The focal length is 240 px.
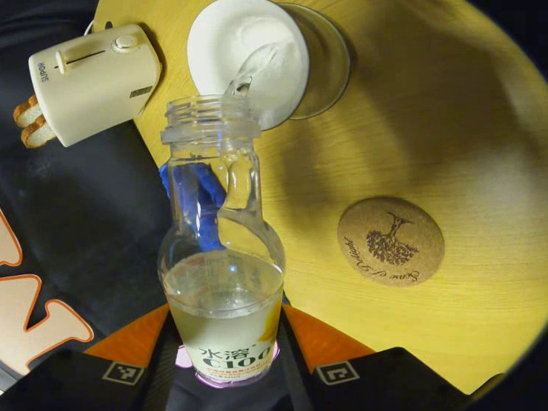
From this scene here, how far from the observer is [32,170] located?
10.16 inches

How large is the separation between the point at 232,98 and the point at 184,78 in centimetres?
19.3

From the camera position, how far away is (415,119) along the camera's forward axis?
0.107 metres

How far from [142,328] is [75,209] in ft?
1.258

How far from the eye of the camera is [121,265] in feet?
1.224

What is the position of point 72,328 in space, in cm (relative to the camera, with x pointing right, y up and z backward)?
(-37.2, -27.6, -26.9)

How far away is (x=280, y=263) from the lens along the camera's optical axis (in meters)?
0.101

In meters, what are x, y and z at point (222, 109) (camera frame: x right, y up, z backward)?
(-0.017, 0.039, -0.078)

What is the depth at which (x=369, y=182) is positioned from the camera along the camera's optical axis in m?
0.155

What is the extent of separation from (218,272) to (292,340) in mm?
52

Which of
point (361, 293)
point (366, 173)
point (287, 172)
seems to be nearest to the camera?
point (366, 173)

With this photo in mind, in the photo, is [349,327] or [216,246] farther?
[349,327]

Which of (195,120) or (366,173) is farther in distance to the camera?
(366,173)

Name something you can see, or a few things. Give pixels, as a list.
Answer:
- water bottle (222, 250)
- teacup (250, 58)

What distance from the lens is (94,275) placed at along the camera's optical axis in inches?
13.04

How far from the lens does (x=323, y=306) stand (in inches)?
12.61

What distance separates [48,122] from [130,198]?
25.9cm

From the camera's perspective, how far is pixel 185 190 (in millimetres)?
81
